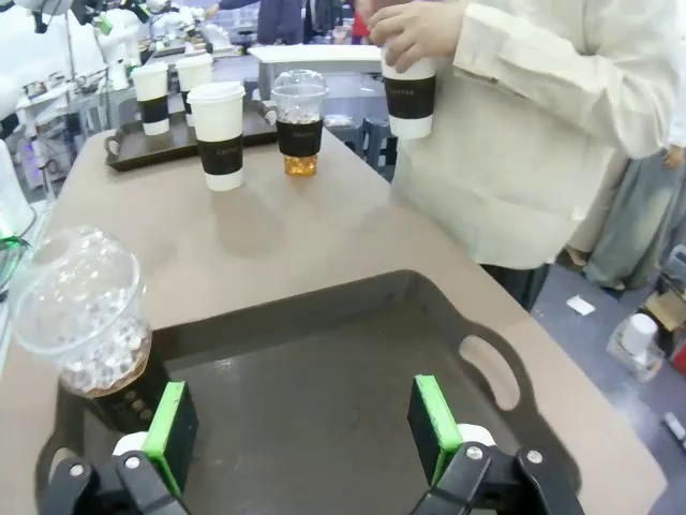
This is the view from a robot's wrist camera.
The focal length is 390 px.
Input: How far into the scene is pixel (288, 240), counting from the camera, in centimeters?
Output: 50.1 cm
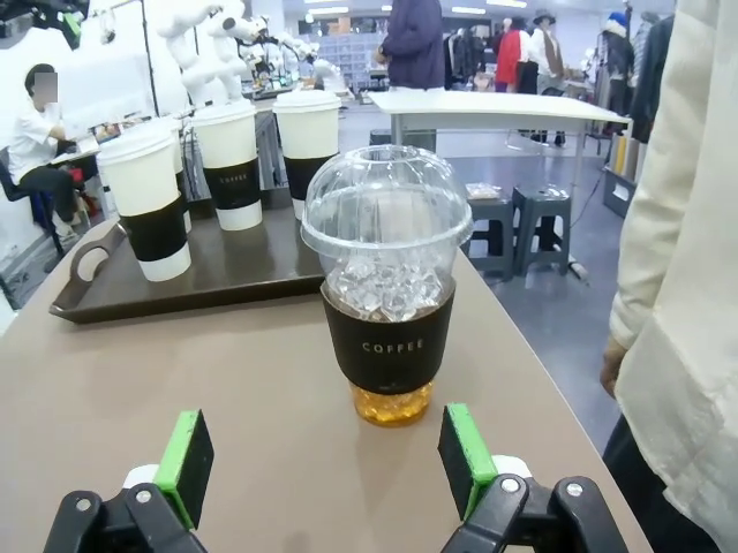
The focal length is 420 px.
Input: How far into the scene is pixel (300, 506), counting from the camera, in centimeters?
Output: 22.6 cm
